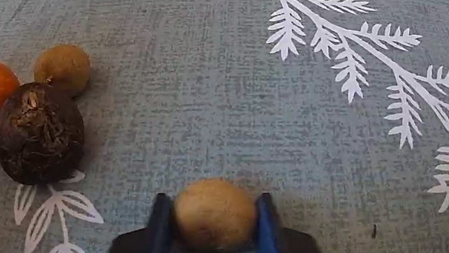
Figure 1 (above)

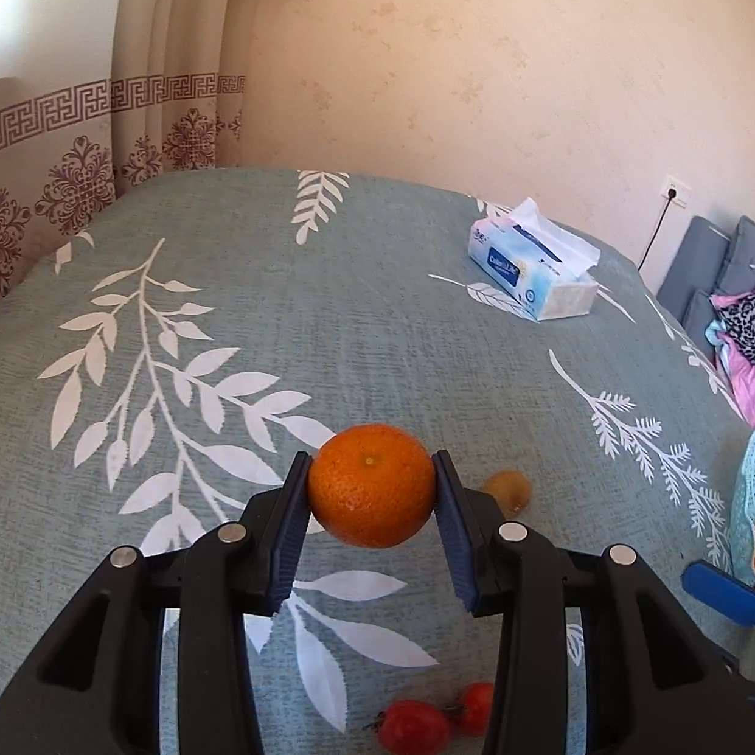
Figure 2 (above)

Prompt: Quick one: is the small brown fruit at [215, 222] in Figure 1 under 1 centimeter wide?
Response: no

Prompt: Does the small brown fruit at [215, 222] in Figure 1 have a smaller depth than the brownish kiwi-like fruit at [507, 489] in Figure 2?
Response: yes

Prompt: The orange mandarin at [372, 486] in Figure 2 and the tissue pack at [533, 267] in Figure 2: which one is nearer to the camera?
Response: orange mandarin

